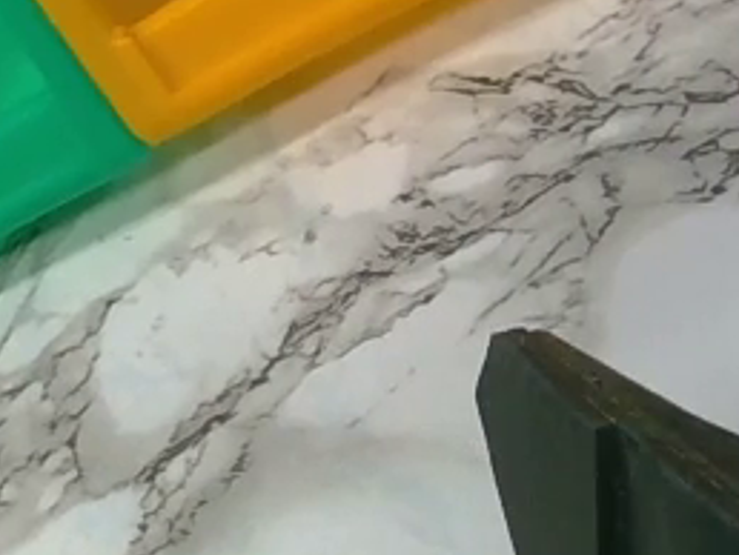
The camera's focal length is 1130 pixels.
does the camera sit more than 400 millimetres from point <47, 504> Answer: nope
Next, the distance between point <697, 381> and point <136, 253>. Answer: Taking depth into account, point <697, 381> and point <136, 253> are 15.3 centimetres apart.
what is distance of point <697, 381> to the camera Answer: From the viewpoint of this photo, point <697, 381> is 23.4 centimetres away.
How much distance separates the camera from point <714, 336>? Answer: Point <714, 336> sits 23.4 centimetres from the camera.
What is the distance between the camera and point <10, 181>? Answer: Point <10, 181> sits 29.1 centimetres from the camera.
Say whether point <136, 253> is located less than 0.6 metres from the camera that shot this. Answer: yep
